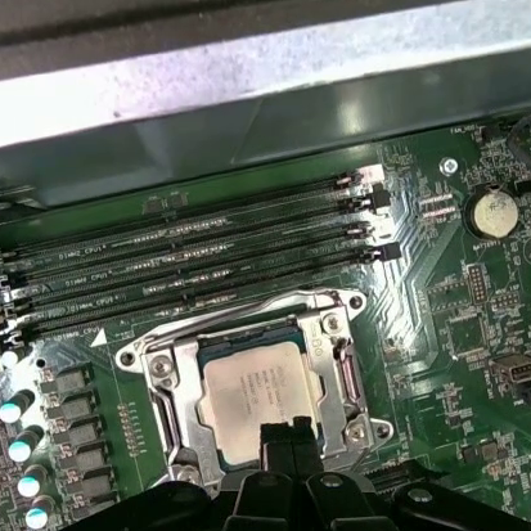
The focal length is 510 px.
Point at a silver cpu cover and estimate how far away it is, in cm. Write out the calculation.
Location: (279, 367)
Opposite edges: (156, 413), (357, 372)
Size in the image = √((357 − 156)² + (413 − 372)²) = 205 px
Physical size ≈ 8.1 cm
Distance = focal length × physical size / size in the image = 510 × 8.1 / 205 = 20.2 cm
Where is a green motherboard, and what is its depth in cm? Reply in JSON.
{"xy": [428, 223], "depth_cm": 21.5}
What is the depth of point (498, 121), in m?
0.209
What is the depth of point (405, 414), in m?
0.215
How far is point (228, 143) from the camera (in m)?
0.151
